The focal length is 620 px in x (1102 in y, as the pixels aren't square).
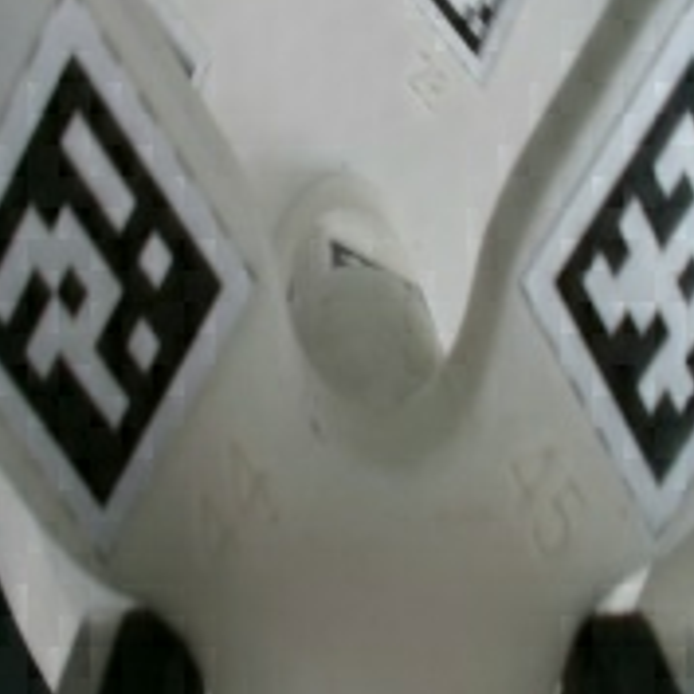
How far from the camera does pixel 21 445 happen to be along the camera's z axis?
0.064 m

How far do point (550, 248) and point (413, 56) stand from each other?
0.115m

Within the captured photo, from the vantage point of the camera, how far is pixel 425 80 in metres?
0.171

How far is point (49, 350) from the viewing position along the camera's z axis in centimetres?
6.2

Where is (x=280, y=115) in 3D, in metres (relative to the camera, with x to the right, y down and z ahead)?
(-0.018, -0.036, 0.171)

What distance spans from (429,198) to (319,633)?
0.117 metres

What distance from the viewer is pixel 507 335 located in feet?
0.209

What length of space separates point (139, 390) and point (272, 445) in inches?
0.55

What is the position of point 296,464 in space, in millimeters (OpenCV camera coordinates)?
(-6, 7, 67)

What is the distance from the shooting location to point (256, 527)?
0.068 meters

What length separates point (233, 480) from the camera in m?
0.067

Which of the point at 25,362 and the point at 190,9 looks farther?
the point at 190,9

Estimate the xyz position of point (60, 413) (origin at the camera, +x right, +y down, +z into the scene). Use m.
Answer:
(-0.029, 0.004, 0.064)

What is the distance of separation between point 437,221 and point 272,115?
0.164ft

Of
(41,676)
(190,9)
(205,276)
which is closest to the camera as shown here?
(205,276)

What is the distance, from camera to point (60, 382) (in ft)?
0.207

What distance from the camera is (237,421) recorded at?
65 millimetres

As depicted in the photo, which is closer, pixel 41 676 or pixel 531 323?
pixel 531 323

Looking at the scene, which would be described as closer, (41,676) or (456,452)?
(456,452)

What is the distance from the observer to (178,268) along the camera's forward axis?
0.201ft

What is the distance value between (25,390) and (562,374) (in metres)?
0.055

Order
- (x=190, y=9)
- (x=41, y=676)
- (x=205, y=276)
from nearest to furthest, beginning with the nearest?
(x=205, y=276)
(x=190, y=9)
(x=41, y=676)
